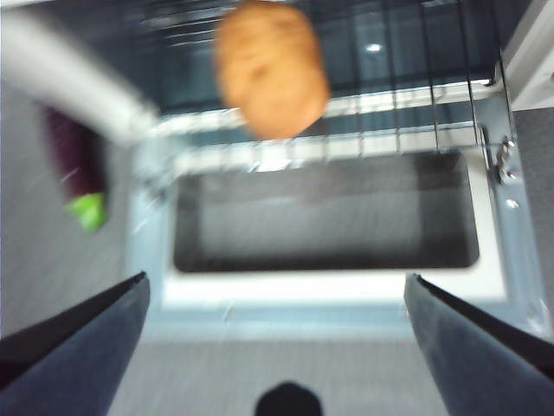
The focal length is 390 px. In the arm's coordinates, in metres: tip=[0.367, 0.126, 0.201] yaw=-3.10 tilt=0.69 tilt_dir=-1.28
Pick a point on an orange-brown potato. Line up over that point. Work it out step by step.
Orange-brown potato: pixel (271, 68)
Going straight down, the gripper lands at: (328, 307)
Offset right in the picture: about -0.016 m
Offset up in the picture: about 0.117 m
Picture right, in the arm's axes = (cos(yaw), sin(yaw)) = (cos(-3.10), sin(-3.10)) = (-0.999, -0.042)
Picture up, in the arm's axes = (-sin(yaw), cos(yaw)) = (0.042, -0.999)
Move = offset right * picture right + offset up * picture up = -0.016 * (-0.999, -0.042) + 0.117 * (0.042, -0.999) = (0.021, -0.116) m
Goal = tip + move = (0.367, 0.126) + (0.021, -0.116) = (0.388, 0.010) m
Distance to move = sqrt(0.021^2 + (-0.116)^2) = 0.118 m
Lined up to begin with (within 0.02 m)? 0.118 >= 0.02, so no
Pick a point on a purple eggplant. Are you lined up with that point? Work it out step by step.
Purple eggplant: pixel (73, 165)
Going straight down, the gripper lands at: (328, 307)
Offset right in the picture: about -0.213 m
Offset up in the picture: about 0.116 m
Picture right, in the arm's axes = (cos(yaw), sin(yaw)) = (cos(-3.10), sin(-3.10)) = (-0.999, -0.042)
Picture up, in the arm's axes = (-sin(yaw), cos(yaw)) = (0.042, -0.999)
Move = offset right * picture right + offset up * picture up = -0.213 * (-0.999, -0.042) + 0.116 * (0.042, -0.999) = (0.218, -0.107) m
Goal = tip + move = (0.367, 0.126) + (0.218, -0.107) = (0.585, 0.019) m
Distance to move = sqrt(0.218^2 + (-0.107)^2) = 0.243 m
Lined up (within 0.02 m)? 0.243 >= 0.02, so no
